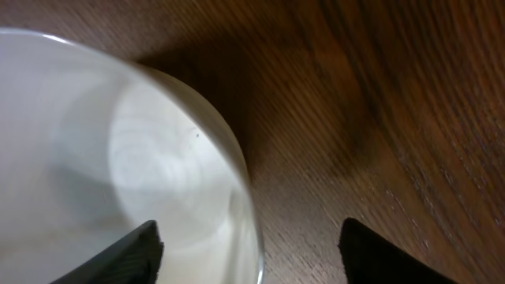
Input: The white bowl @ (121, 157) — how far ahead of the fingertips along the approach axis, in centimeters?
Output: 3.3
Input: Operator check: the white bowl left or right of TCP?
Output: left
